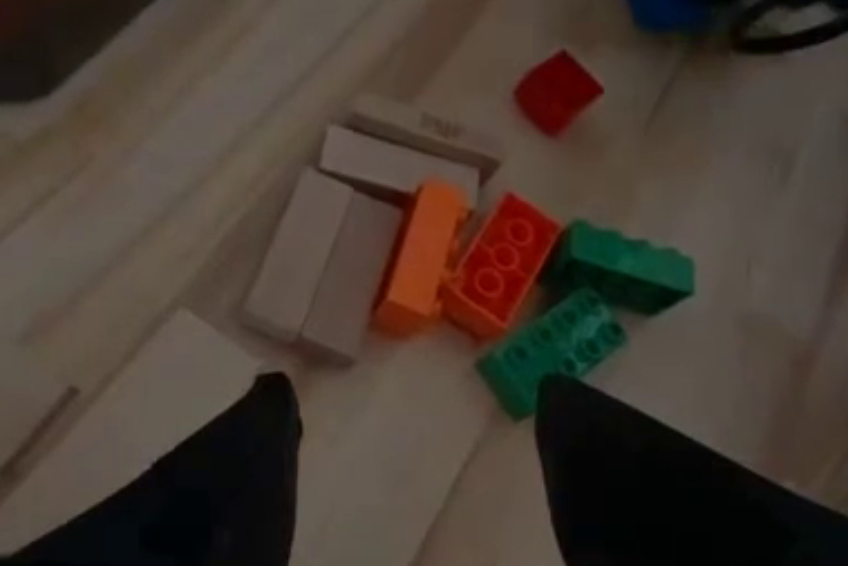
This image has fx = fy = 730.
(1) Measuring in pixels up from the bottom edge of the photo, is the plain tan wooden block seen at x=341, y=314 at a lesser height than the small red cube brick seen at x=560, y=88? Answer in JSON.
Solution: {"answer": "yes"}
(2) Sweeping the gripper from the image's left edge toward its right edge, which object does it meet first, the green brick seen at x=564, y=341 or the plain tan wooden block seen at x=341, y=314? Answer in JSON.
Solution: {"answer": "the plain tan wooden block"}
(3) For a viewer looking at a mirror reflection of this photo, which item sits on the left-hand side, the green brick seen at x=564, y=341 or the orange brick seen at x=406, y=314? Answer in JSON.
Solution: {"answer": "the green brick"}
(4) Which thirds line could the small red cube brick seen at x=560, y=88 reach without crossing the centre of the frame: right or left? Answer in JSON.
Solution: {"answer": "right"}
(5) Suppose someone at the camera is told the plain tan wooden block seen at x=341, y=314 is rightward of the small red cube brick seen at x=560, y=88. Were they told the truth? Answer in JSON.
Solution: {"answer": "no"}
